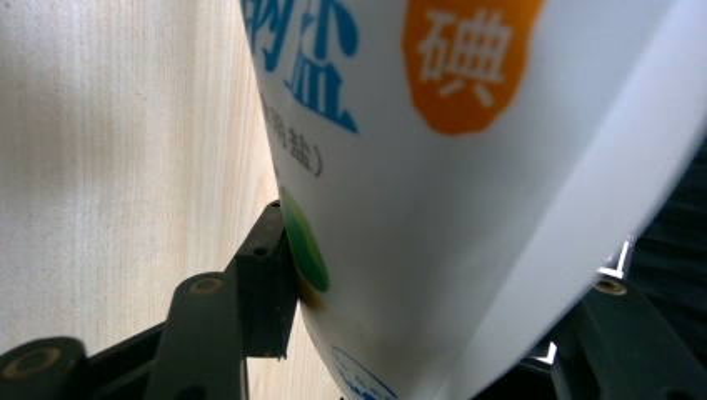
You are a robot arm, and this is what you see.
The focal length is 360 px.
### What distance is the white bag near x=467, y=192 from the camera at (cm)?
4.8 cm

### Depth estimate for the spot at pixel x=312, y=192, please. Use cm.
6.3 cm

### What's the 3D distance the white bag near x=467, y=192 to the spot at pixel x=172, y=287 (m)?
0.179 m

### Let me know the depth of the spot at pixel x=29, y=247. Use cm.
12.6 cm

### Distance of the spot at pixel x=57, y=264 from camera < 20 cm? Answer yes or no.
yes

